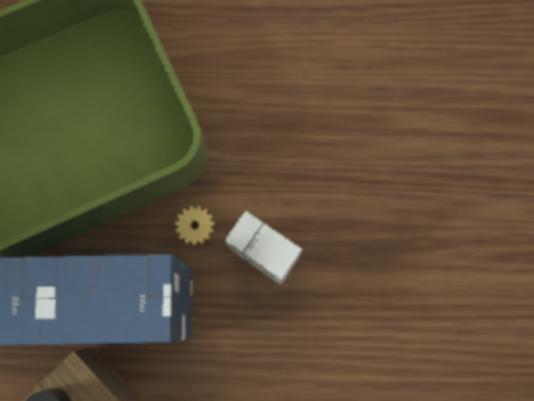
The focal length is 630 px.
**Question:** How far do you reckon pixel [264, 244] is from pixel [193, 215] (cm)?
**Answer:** Around 12.2 cm

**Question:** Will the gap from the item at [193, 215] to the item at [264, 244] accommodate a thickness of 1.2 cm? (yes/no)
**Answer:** Yes

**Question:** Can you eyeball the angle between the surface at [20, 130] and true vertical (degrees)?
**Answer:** Around 90°

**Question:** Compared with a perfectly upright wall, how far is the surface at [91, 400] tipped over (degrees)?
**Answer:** Around 90°

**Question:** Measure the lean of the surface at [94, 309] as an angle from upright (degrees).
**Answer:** Around 90°

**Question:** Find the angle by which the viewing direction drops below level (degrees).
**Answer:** Around 79°

